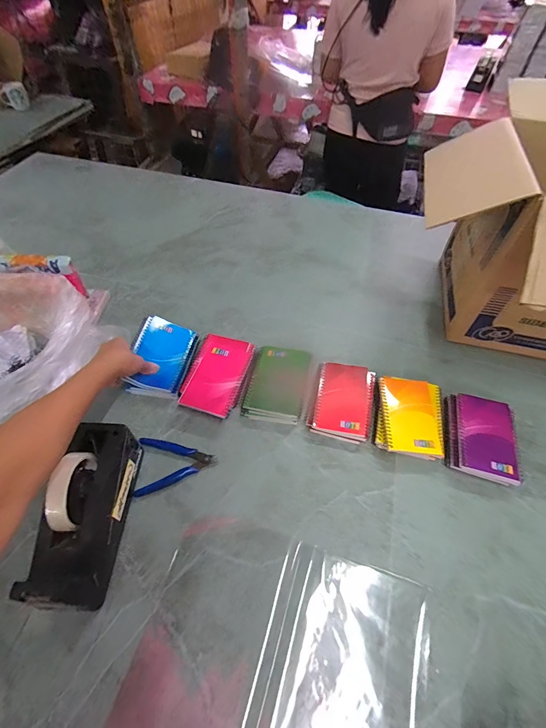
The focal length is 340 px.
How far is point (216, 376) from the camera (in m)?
0.57
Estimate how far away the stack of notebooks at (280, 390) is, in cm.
58.7
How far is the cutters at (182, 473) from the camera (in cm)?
50.9
